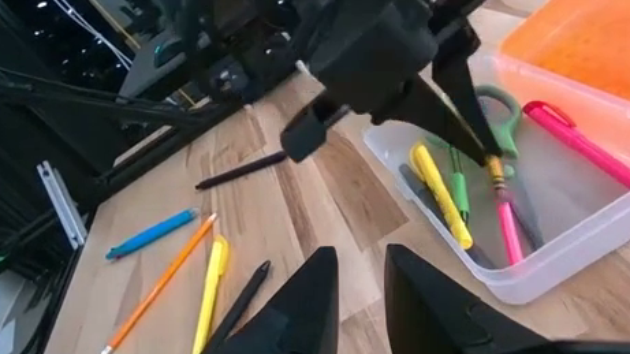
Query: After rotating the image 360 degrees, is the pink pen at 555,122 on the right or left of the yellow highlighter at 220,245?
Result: Right
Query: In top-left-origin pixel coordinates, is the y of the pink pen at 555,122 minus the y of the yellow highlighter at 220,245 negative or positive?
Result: Negative
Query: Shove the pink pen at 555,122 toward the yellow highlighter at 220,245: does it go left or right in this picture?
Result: Left
